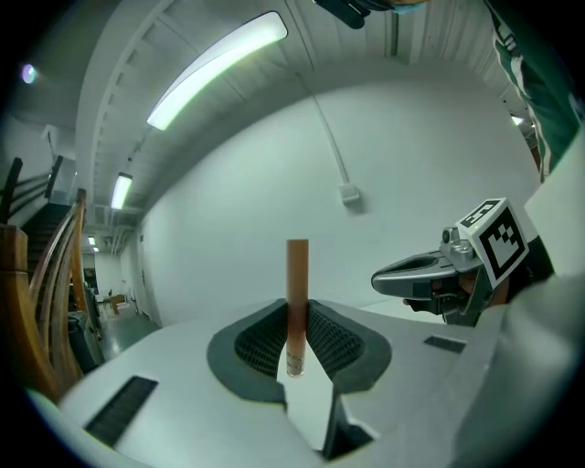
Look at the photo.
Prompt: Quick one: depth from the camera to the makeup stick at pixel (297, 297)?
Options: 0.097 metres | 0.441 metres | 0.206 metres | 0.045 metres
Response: 0.097 metres

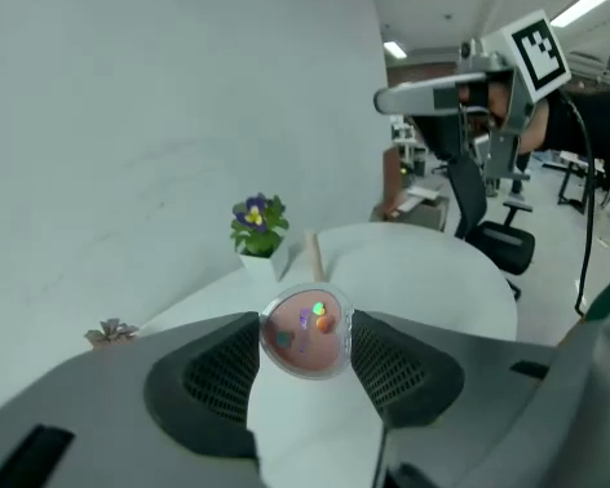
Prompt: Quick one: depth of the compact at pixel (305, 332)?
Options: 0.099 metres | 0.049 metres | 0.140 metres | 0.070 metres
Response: 0.099 metres

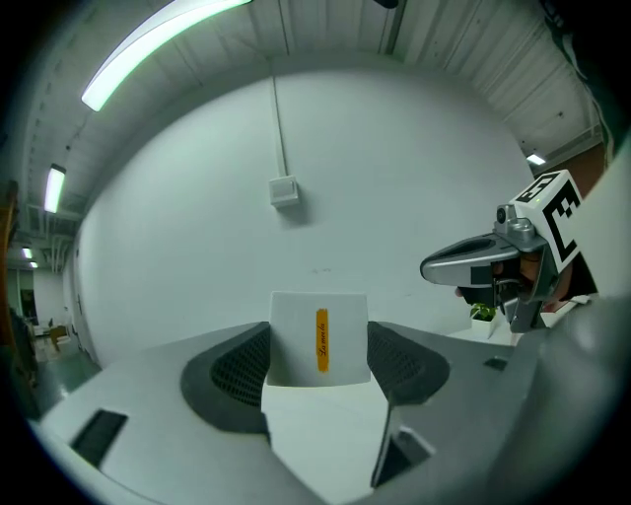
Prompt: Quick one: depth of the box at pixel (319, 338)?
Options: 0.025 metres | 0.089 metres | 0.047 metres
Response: 0.089 metres

